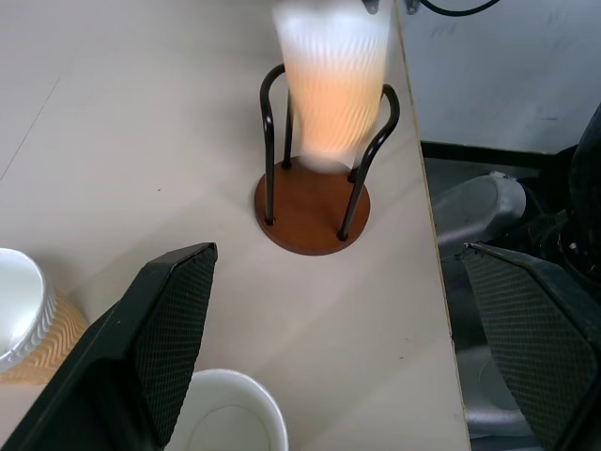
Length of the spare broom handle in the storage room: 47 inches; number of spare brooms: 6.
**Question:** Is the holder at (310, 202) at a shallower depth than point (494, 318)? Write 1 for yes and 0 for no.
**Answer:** 0

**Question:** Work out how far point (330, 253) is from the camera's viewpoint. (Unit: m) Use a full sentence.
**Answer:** Looking through the camera, point (330, 253) is about 0.317 m away.

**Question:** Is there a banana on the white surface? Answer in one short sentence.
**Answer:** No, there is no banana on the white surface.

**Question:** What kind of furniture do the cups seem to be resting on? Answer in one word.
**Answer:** Table

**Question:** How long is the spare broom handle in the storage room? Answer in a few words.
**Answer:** 47 inches

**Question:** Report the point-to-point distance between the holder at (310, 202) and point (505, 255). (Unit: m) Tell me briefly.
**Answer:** Straight-line distance, the holder at (310, 202) to point (505, 255): 0.253 m.

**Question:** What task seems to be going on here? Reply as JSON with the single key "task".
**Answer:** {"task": "putting cups on or taking them from a rack with a round wooden base"}

